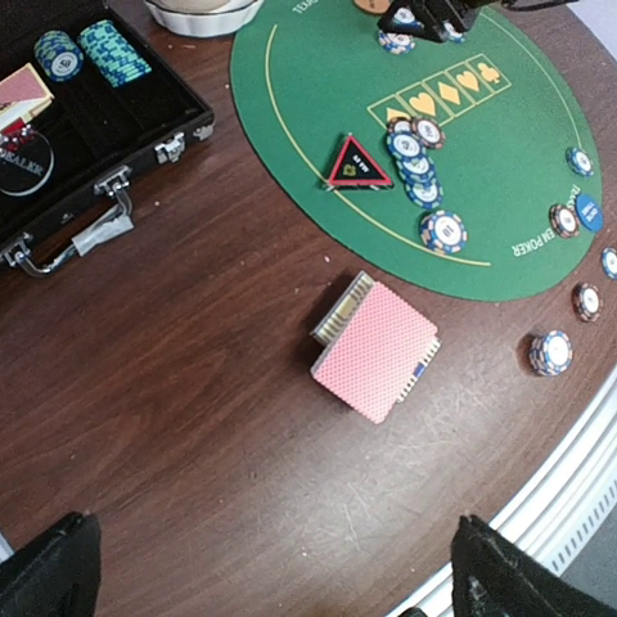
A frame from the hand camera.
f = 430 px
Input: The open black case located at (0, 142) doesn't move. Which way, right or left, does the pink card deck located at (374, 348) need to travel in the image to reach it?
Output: left
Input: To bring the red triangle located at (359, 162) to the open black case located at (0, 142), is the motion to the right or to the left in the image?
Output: left
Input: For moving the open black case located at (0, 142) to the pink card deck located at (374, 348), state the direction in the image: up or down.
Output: down
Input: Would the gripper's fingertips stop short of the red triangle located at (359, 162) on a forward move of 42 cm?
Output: no
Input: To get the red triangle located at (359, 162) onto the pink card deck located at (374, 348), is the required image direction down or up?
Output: down
